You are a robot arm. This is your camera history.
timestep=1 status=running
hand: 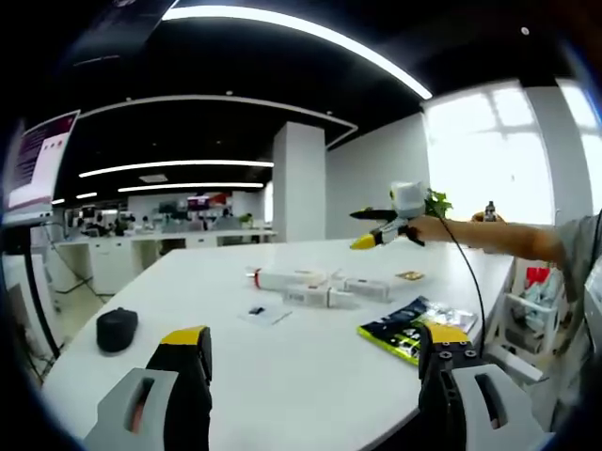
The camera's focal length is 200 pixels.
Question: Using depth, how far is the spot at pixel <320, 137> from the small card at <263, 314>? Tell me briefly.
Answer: Around 348.0 centimetres.

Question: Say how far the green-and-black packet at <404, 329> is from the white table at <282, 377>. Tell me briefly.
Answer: I get 15.7 centimetres.

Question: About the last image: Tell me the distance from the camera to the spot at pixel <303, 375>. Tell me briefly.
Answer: It's 15.2 centimetres away.

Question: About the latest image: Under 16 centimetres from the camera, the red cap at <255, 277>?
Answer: No.

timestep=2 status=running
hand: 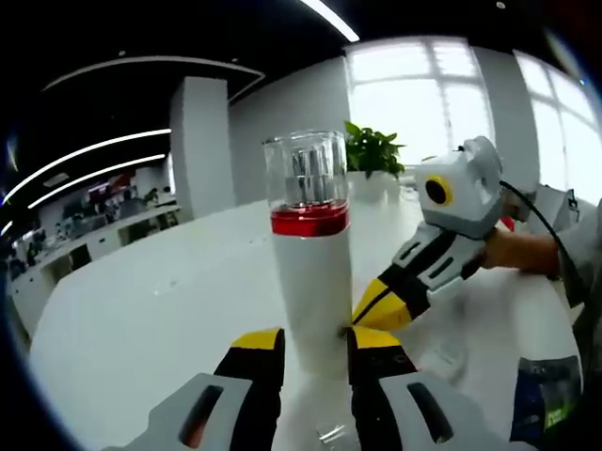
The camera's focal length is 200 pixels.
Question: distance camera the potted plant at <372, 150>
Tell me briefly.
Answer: I'd estimate 78.9 centimetres.

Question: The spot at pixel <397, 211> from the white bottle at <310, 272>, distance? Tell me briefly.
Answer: I get 60.1 centimetres.

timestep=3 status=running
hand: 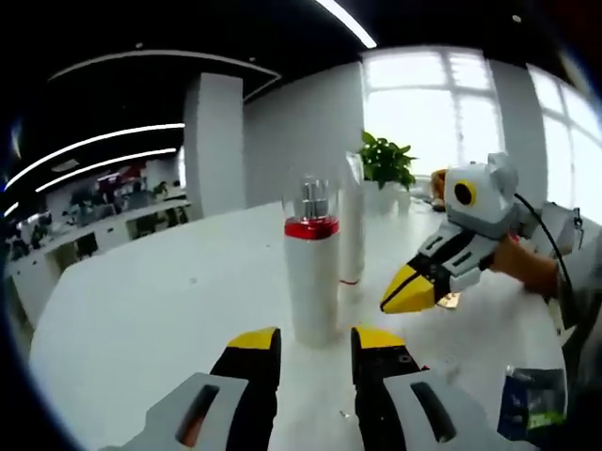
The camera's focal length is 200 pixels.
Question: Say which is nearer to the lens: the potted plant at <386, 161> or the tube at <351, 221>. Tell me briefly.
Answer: The tube is closer to the camera.

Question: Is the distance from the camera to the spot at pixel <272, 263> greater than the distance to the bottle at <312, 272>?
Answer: Yes.

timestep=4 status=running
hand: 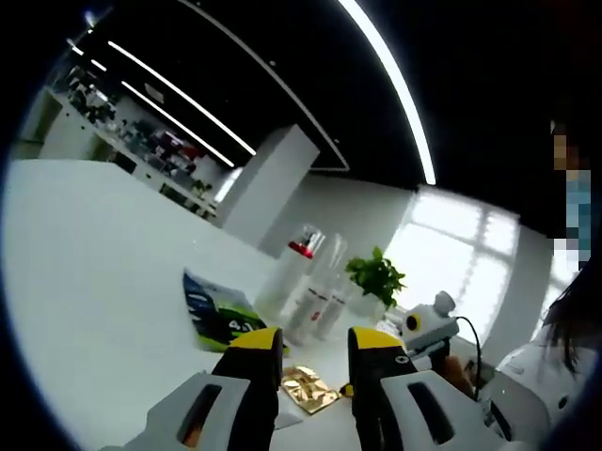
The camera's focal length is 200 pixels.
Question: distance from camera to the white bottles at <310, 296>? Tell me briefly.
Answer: Somewhere near 27.1 centimetres.

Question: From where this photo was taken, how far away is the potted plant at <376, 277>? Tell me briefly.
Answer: Roughly 100.8 centimetres from the viewpoint.

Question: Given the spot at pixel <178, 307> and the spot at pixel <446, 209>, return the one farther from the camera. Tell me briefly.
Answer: Probably the spot at pixel <446, 209>.

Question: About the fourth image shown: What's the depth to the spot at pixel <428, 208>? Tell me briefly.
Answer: Somewhere near 246.7 centimetres.

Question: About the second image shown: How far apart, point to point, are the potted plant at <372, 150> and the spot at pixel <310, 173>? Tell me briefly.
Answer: Looks like 83.4 centimetres.

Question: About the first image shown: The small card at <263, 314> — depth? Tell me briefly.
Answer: Around 28.0 centimetres.

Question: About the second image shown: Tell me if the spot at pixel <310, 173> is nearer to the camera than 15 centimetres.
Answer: Yes.

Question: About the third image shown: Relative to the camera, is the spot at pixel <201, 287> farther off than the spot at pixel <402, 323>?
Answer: Yes.

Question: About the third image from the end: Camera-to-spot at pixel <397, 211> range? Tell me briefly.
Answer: The camera is 61.5 centimetres from the spot at pixel <397, 211>.

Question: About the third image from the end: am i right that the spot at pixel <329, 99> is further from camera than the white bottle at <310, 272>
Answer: Yes.

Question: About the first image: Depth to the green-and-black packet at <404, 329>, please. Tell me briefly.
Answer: About 21.0 centimetres.

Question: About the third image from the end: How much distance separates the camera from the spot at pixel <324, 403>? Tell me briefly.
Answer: 10.7 centimetres or so.

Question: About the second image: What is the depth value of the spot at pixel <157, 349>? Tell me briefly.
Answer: About 14.4 centimetres.

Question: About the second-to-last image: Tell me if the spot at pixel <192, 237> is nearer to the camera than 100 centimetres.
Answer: Yes.

